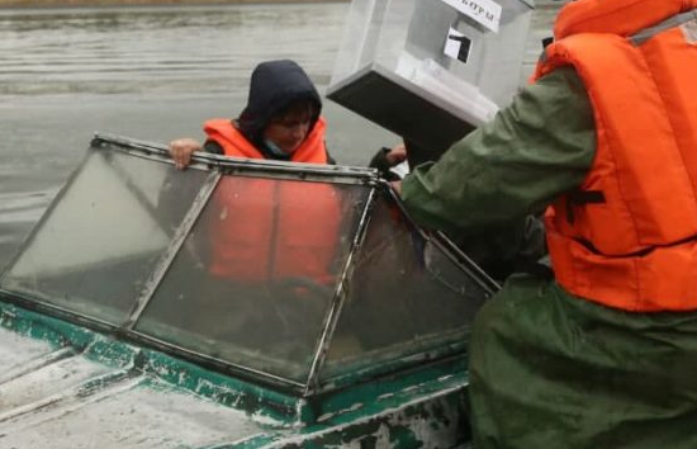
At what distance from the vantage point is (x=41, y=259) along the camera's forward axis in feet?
14.3

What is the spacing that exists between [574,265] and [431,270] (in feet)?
1.93

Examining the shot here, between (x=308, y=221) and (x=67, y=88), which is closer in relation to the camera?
(x=308, y=221)

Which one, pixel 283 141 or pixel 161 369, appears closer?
pixel 161 369

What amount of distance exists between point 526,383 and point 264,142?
63.8 inches

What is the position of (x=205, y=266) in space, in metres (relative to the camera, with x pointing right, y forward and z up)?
(-0.46, 3.87, -0.14)

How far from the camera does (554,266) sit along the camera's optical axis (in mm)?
3490

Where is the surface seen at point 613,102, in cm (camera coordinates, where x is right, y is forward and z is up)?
(70, 310, 32)

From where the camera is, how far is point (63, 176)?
1112cm

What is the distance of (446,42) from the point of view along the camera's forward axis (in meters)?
4.18

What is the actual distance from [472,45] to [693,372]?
1515 mm

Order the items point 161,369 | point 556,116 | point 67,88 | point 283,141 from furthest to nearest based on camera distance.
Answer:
point 67,88, point 283,141, point 161,369, point 556,116

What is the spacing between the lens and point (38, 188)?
35.0 feet

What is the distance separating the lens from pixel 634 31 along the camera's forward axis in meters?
3.15

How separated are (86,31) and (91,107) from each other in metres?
23.4

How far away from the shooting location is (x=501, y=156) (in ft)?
10.4

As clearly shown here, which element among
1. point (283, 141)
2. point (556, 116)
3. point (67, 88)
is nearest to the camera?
point (556, 116)

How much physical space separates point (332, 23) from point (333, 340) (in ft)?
134

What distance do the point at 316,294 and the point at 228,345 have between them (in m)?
0.32

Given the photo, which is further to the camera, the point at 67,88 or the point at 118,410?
the point at 67,88

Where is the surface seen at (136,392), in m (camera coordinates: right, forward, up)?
(-0.65, 3.64, -0.51)

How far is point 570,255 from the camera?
11.0 feet

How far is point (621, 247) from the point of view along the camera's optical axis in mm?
3217
